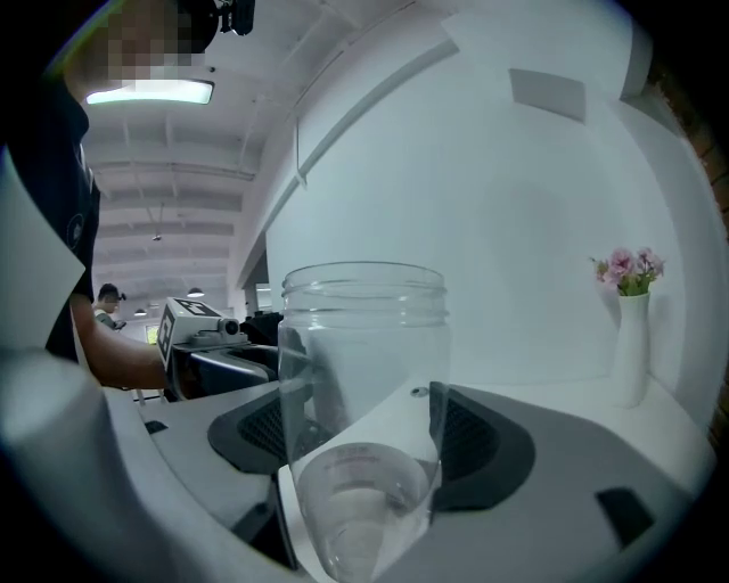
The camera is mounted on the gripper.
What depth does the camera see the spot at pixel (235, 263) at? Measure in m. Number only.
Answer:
3.803
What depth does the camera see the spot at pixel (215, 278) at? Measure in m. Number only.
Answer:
4.930
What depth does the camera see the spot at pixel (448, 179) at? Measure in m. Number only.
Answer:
0.485
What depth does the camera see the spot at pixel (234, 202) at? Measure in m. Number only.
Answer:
2.866
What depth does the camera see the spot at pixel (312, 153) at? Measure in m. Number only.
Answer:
0.966
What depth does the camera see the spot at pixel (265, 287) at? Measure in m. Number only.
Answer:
5.112
